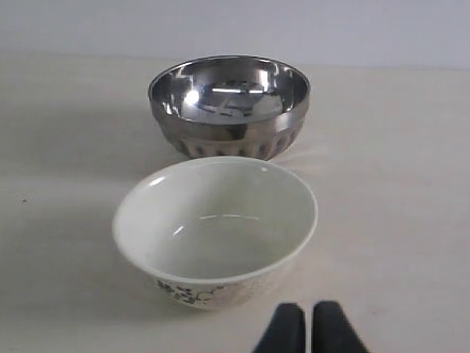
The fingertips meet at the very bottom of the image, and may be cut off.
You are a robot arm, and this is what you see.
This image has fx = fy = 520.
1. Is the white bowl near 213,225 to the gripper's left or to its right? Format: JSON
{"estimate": "left"}
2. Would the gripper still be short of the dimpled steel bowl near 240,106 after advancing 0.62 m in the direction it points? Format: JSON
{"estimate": false}
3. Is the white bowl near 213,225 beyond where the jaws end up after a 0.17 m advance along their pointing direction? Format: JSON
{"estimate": true}
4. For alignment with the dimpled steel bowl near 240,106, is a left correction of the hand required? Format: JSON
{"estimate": true}
